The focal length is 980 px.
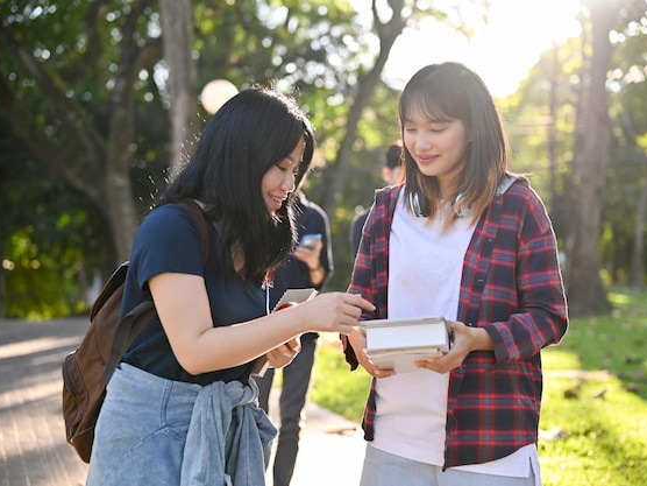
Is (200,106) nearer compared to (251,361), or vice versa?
(251,361)

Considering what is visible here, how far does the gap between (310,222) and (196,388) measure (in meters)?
3.20

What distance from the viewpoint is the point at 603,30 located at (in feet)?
63.4

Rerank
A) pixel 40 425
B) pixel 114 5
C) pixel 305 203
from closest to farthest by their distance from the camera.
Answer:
pixel 305 203, pixel 40 425, pixel 114 5

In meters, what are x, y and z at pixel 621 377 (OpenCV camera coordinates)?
(3.17, 1.42, 10.38)

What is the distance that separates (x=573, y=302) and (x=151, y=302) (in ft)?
62.4

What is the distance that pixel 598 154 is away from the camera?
1960 centimetres

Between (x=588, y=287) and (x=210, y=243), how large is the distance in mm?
18693

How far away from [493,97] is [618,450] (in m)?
4.66

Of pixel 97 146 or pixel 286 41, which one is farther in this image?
pixel 286 41

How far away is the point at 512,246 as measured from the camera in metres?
2.76

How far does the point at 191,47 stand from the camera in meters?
15.1

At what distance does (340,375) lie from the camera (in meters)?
11.3

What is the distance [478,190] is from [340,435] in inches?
213

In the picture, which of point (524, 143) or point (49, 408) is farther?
point (524, 143)

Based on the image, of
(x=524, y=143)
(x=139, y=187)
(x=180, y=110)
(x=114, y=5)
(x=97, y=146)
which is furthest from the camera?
(x=524, y=143)

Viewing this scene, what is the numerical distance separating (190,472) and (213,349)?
12.6 inches

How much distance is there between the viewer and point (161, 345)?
260 centimetres

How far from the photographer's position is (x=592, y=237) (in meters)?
20.1

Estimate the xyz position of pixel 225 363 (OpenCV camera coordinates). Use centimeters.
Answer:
(-25, 30, 249)

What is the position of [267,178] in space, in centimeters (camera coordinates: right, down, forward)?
(-16, -18, 271)

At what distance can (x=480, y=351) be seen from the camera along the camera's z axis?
271 centimetres

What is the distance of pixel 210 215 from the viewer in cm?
266
